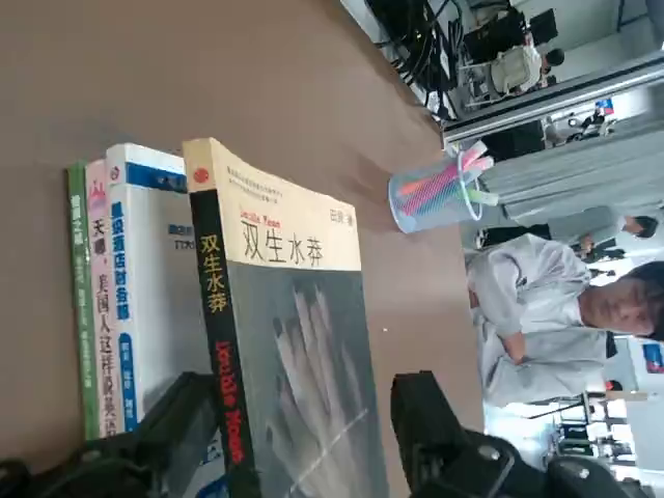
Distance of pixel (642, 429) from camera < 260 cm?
no

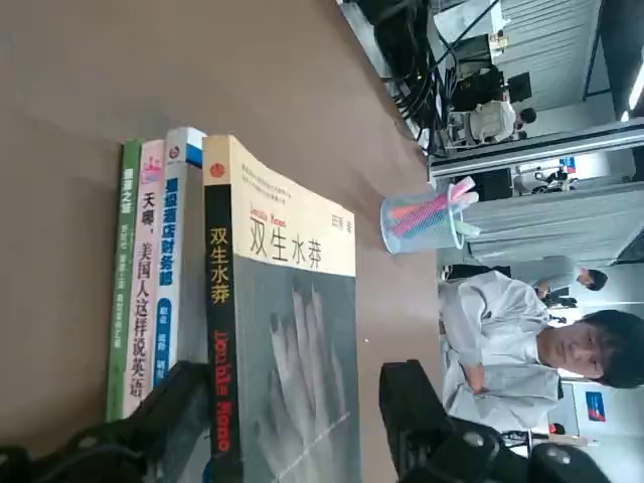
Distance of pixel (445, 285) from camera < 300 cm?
yes

